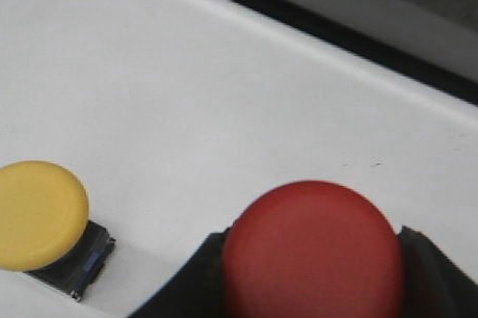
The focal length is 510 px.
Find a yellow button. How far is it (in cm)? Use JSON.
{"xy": [33, 202], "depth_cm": 17.4}
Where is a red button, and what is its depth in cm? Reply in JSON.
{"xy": [315, 269], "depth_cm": 10.3}
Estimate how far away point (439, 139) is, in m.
0.312
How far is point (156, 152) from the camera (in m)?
0.269
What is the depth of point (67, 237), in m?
0.173
